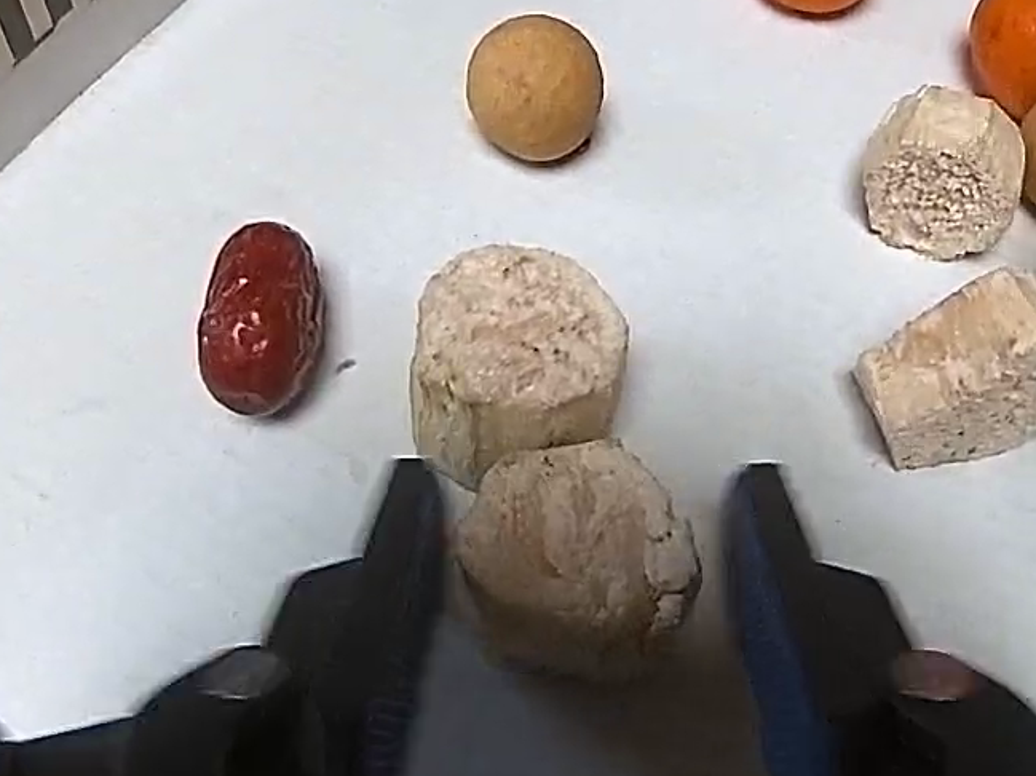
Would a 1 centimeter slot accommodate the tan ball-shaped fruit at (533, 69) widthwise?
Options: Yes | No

No

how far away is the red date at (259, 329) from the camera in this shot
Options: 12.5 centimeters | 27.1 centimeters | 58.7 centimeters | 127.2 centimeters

12.5 centimeters

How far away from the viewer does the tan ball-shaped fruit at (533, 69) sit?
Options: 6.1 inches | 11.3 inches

6.1 inches

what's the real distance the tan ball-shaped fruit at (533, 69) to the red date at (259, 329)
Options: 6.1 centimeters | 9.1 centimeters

6.1 centimeters

